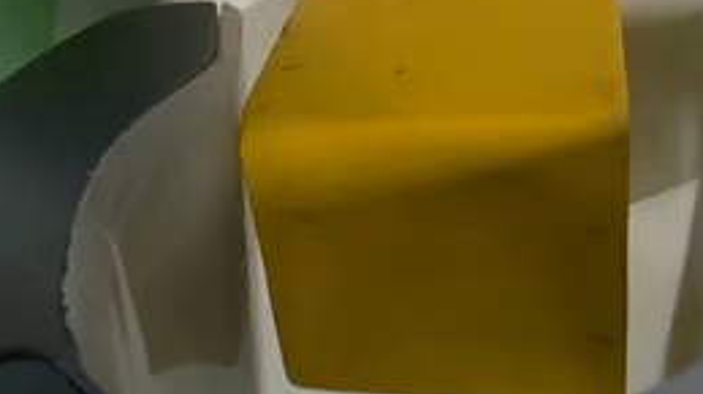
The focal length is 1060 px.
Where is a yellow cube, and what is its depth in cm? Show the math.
Pixel: (435, 134)
Edges: (248, 183), (625, 183)
Span in pixels = 625 − 248 = 377 px
Real span ≈ 3.8 cm
Depth = focal length × real span / span in pixels = 1060 × 3.8 / 377 = 10.7 cm
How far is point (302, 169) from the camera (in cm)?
10.9
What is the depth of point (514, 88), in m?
0.108
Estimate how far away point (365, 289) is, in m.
0.115
